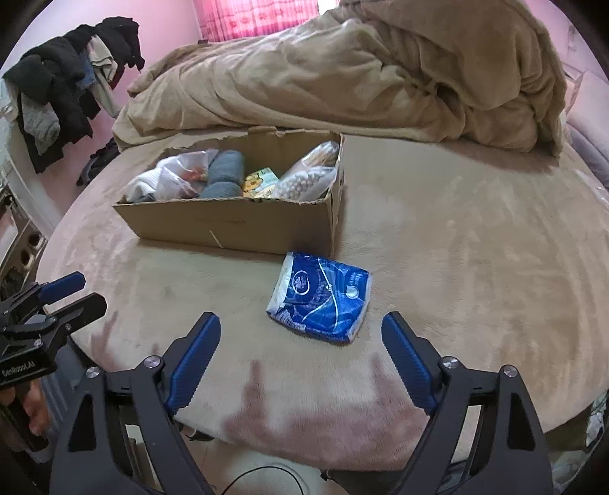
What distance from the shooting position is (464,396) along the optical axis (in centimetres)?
5.0

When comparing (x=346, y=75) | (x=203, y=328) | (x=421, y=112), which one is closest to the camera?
(x=203, y=328)

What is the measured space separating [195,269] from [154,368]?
171 mm

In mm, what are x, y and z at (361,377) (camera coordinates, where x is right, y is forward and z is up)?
(45, 154, -97)

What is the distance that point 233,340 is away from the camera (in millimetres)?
183

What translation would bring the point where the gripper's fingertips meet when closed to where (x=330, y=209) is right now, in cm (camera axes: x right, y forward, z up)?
(2.0, 3.4, 6.4)

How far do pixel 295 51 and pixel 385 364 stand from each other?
475 millimetres

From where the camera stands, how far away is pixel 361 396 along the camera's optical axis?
146mm

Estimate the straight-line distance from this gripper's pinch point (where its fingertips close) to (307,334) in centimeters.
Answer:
5.9

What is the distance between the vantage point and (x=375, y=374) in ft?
0.502

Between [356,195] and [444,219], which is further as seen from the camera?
[356,195]

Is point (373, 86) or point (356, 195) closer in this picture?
point (356, 195)

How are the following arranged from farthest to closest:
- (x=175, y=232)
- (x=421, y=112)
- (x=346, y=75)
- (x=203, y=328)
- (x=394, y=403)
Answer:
(x=421, y=112) > (x=346, y=75) > (x=175, y=232) > (x=394, y=403) > (x=203, y=328)

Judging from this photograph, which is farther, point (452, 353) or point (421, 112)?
point (421, 112)

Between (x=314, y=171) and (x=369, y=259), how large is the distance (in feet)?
0.307

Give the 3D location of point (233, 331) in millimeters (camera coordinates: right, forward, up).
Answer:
(-58, 187, -70)

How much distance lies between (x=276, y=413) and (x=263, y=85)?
0.478 metres

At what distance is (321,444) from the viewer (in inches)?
5.17

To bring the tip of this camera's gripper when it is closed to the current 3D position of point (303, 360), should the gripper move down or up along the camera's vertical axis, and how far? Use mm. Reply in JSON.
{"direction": "down", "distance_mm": 49}

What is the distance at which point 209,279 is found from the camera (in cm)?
21.7

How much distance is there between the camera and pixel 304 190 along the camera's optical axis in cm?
18.7

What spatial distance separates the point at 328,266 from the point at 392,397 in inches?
4.61

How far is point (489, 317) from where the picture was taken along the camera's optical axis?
154 mm

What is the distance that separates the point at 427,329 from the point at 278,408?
0.134 meters

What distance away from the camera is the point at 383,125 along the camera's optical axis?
0.356 metres

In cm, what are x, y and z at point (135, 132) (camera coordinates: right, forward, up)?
(-52.6, 54.1, 37.3)

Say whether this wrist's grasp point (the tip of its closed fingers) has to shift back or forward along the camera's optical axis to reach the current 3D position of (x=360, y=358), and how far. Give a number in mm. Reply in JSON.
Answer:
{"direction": "forward", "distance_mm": 33}
